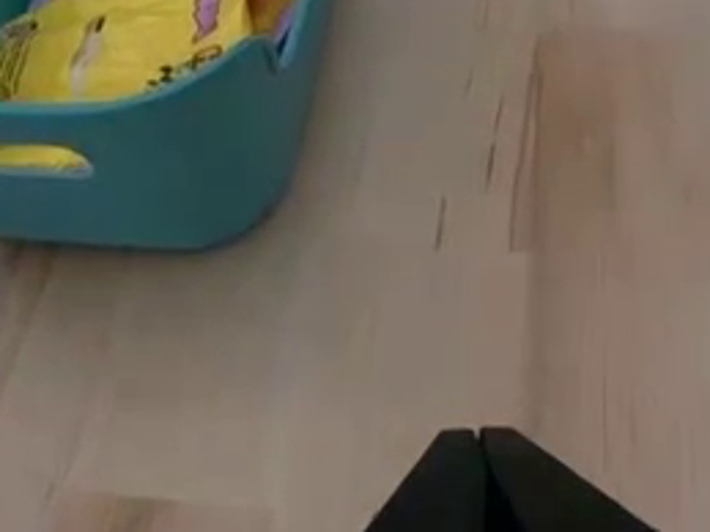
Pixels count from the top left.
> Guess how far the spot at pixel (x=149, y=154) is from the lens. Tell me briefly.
The depth is 17.6 cm.
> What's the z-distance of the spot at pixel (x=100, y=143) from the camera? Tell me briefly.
About 17.2 cm.
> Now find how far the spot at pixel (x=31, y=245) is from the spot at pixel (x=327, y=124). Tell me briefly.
Estimated: 8.0 cm.
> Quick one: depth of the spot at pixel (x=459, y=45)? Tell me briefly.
Approximately 24.1 cm.
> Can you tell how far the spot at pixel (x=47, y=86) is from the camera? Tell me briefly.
21.6 cm.
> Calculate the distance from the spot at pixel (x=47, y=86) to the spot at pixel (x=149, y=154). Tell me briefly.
Roughly 5.6 cm.
